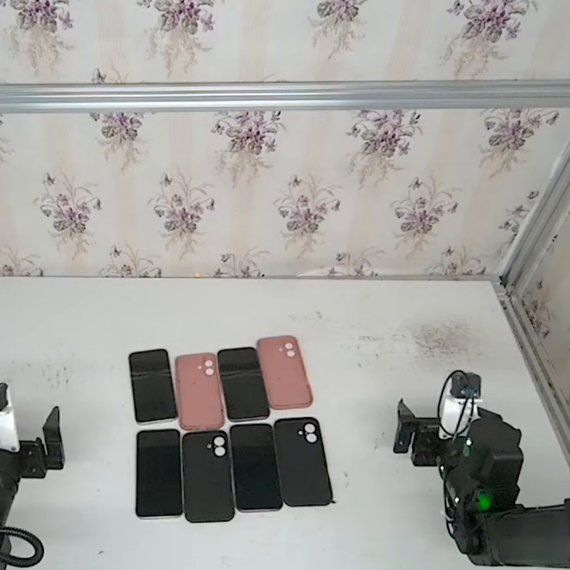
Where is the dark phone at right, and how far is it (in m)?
(149, 370), 1.087 m
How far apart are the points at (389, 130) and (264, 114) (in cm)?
21.7
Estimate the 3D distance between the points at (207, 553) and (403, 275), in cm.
70.6
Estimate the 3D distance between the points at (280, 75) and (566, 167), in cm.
52.5
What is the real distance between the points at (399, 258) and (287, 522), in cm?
61.8
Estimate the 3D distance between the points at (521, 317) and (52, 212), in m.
0.940
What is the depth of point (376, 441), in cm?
100.8
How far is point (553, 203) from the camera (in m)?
1.137
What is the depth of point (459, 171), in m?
1.129
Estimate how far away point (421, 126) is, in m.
1.072
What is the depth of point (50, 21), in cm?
94.9
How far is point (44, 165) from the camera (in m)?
1.124
